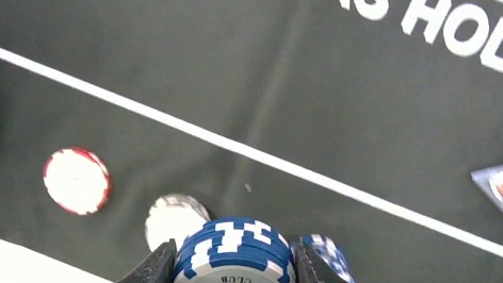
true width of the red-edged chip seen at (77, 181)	4.4 cm
